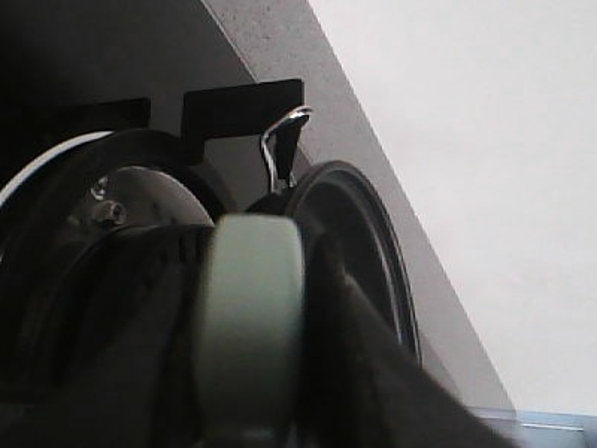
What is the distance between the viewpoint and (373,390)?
0.083 meters

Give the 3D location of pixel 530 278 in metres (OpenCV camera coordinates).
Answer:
(0.243, 0.056, 0.794)

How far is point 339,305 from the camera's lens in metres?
0.105

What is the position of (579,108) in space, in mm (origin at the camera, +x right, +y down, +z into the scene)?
(197, -82, 521)

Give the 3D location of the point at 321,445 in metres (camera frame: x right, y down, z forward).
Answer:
(0.003, 0.029, 0.100)

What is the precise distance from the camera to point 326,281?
11.3 cm

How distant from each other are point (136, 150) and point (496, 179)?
1.422 ft

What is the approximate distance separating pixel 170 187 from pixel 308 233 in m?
0.058

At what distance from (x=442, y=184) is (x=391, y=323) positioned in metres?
0.342

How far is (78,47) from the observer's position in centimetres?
25.0

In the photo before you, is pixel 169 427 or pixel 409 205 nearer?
pixel 169 427

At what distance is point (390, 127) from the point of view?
1.909ft

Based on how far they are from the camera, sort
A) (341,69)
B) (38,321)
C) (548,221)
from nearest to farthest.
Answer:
(38,321), (341,69), (548,221)

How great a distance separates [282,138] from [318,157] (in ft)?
0.669

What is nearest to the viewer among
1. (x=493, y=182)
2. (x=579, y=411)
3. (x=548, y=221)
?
(x=493, y=182)

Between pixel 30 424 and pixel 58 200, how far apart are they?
154mm

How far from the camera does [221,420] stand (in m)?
0.102

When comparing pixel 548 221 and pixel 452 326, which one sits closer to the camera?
pixel 548 221

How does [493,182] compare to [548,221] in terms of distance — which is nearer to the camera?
[493,182]

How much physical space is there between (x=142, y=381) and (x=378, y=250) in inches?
8.82

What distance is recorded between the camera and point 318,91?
1.556ft

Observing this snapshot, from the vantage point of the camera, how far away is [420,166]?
62.8cm

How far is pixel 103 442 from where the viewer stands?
0.225ft
